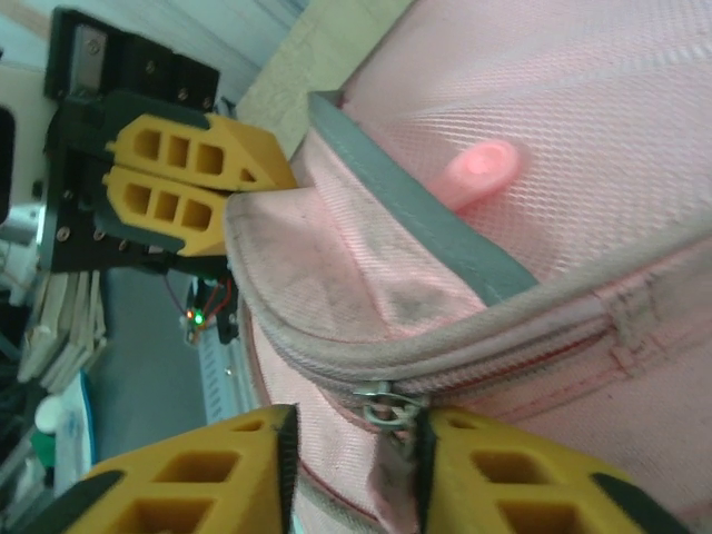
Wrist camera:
The point at [600, 267] and the point at [317, 208]: which of them is farther from the lens?

I think the point at [317, 208].

How far into the scene is the point at [337, 85], counting from the camera?

45.7 cm, roughly.

Distance of the metal slider at pixel [384, 403] from the lens?

I'd say 8.5 cm.

